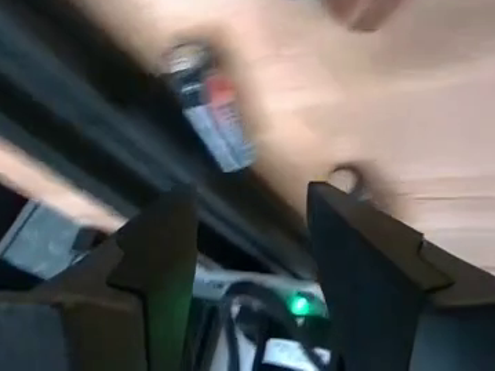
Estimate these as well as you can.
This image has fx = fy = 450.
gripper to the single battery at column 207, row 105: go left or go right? The single battery at column 207, row 105? left.
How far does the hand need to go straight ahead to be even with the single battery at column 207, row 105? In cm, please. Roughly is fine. Still 2 cm.
